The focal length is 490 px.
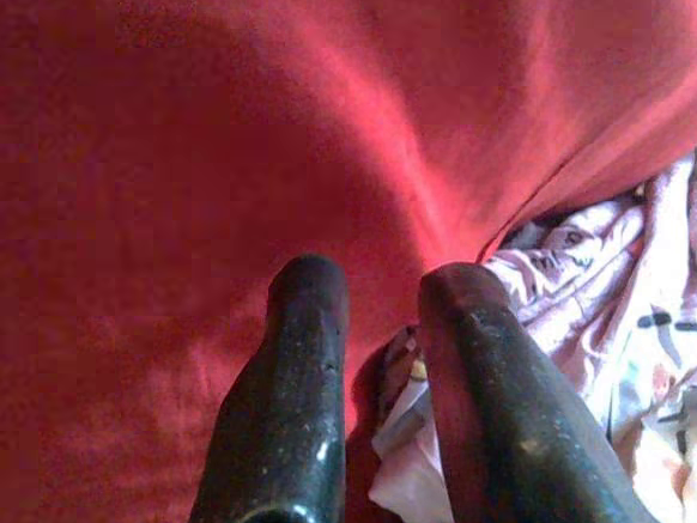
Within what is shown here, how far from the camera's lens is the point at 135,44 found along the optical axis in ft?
0.246

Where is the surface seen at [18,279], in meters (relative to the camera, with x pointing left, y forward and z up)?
(0.068, 0.097, -0.004)

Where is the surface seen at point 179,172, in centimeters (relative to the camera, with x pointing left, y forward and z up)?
(3.4, 9.5, 1.8)

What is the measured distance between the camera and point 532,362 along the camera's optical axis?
64 millimetres

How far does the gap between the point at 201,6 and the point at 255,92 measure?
0.057 feet

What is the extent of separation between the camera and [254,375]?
0.213 feet

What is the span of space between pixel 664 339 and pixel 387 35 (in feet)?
1.238

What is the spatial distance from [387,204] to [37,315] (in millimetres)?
85

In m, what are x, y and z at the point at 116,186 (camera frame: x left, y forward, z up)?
(0.045, 0.092, 0.015)

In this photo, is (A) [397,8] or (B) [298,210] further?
(B) [298,210]

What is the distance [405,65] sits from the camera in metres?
0.104

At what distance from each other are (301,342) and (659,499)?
33.2 cm

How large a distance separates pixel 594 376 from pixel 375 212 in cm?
28.3

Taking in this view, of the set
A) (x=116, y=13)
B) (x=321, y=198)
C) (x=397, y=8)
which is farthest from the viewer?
(x=321, y=198)

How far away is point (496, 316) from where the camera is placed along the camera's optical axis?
73 mm

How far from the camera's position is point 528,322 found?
0.363 metres

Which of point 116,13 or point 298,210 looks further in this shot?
point 298,210

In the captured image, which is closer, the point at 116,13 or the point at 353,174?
the point at 116,13

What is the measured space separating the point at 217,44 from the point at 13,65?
30mm

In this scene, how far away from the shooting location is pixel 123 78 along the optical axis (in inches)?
3.08

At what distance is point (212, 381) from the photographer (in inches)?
5.69

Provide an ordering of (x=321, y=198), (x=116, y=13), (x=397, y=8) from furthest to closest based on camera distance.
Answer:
1. (x=321, y=198)
2. (x=397, y=8)
3. (x=116, y=13)

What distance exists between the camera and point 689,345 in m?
0.375
